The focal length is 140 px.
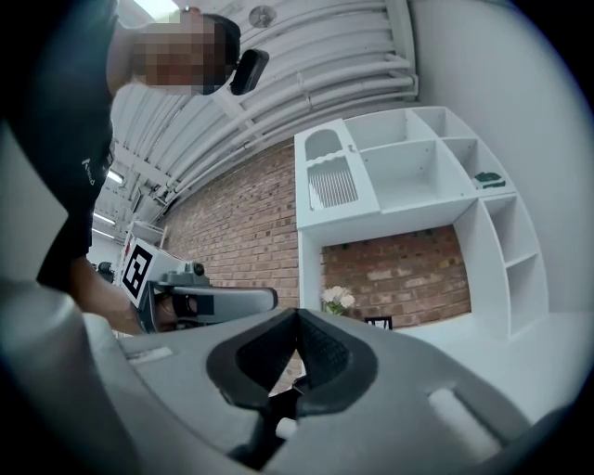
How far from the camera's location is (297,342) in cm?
9.8

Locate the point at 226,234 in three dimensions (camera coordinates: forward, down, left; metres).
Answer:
(1.261, -0.026, 0.680)

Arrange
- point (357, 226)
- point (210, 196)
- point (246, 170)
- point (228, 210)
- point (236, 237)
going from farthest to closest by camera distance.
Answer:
1. point (210, 196)
2. point (246, 170)
3. point (228, 210)
4. point (236, 237)
5. point (357, 226)

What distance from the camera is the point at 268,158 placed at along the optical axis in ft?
4.676

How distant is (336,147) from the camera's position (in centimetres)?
65.0

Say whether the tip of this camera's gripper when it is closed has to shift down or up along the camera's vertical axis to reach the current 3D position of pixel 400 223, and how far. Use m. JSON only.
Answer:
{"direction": "up", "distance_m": 0.110}

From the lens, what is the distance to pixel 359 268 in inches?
27.33

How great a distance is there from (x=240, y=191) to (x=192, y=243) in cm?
93.0

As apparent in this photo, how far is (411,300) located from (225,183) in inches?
84.31

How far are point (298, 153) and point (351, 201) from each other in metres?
0.431

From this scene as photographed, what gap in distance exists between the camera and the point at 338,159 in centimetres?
57.9

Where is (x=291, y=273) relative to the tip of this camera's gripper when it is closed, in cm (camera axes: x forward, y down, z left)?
(74.8, 17.3, 3.1)

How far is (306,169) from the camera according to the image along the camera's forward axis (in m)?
0.627

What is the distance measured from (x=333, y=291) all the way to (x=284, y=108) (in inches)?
76.79

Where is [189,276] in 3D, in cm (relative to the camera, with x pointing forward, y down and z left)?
(15.0, 5.1, 13.8)

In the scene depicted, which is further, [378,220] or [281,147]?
[281,147]

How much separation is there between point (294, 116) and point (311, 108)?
282 mm

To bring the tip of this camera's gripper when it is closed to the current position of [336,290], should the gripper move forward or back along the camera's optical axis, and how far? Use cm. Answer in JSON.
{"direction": "forward", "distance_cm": 48.4}

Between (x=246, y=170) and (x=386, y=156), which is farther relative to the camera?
(x=246, y=170)

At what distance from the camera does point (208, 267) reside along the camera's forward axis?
123.4cm

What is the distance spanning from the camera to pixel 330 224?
510mm

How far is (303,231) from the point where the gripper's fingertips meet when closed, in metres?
0.453

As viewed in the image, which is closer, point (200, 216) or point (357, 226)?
point (357, 226)

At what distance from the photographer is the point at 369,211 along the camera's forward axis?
43.7 cm

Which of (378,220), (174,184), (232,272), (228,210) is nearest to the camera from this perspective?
(378,220)

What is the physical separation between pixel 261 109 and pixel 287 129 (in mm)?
367

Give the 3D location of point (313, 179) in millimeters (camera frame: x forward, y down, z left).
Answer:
(599, -257, -68)
